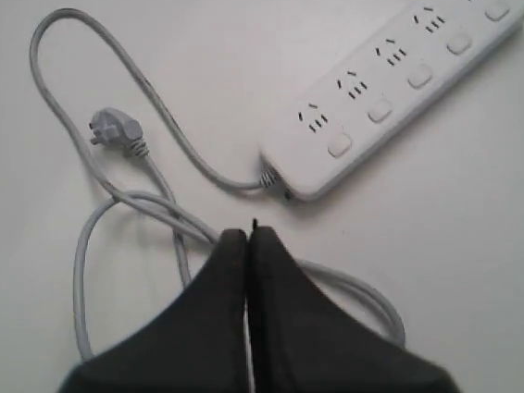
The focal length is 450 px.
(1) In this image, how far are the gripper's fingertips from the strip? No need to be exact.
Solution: around 292 mm
